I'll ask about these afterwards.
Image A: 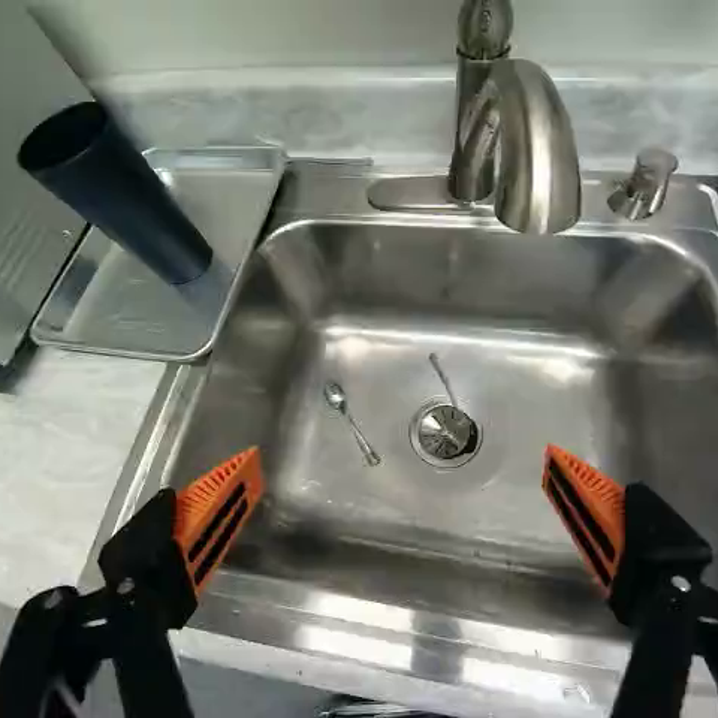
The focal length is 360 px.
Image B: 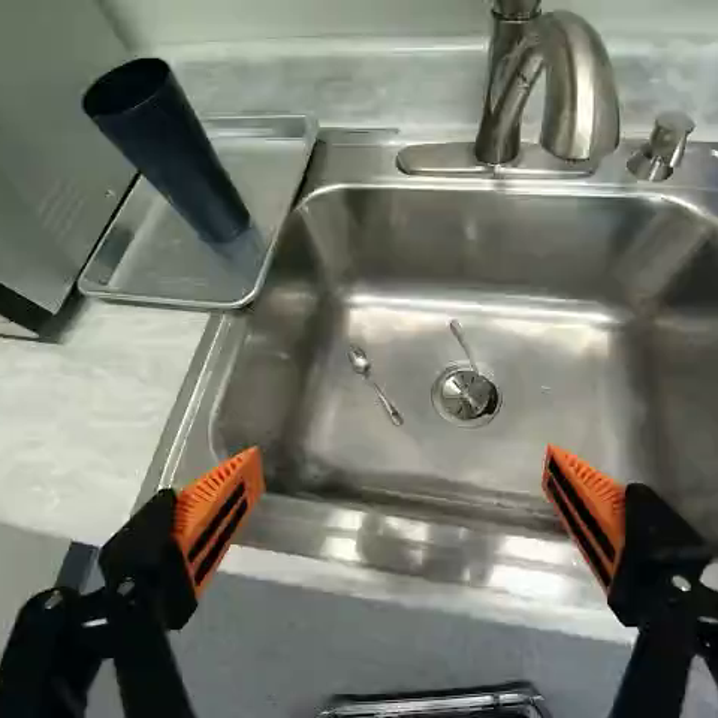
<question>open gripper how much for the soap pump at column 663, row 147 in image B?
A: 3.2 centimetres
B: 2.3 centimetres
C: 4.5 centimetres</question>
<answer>C</answer>
